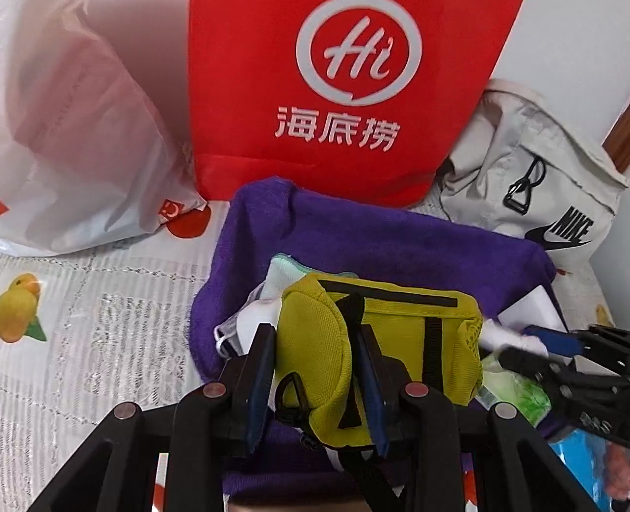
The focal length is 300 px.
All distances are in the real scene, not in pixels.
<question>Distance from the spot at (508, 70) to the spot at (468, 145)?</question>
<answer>0.164 metres</answer>
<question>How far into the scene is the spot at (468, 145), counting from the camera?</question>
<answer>0.266 metres</answer>
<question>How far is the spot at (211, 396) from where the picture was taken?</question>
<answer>0.071 metres</answer>
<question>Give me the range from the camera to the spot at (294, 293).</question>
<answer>0.117 metres</answer>
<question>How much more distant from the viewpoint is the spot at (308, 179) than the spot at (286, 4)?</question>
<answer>0.121 metres</answer>
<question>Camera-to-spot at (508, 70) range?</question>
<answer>0.280 metres</answer>
